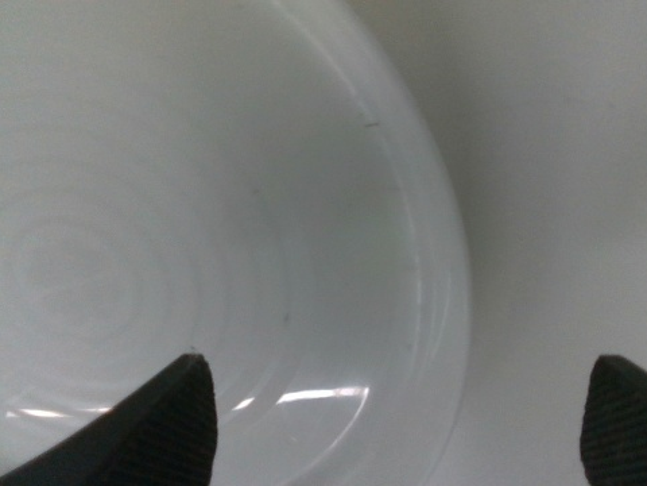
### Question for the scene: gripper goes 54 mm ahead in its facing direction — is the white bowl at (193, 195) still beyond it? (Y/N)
N

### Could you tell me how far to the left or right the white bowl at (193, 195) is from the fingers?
Maybe 4.9 cm to the left.

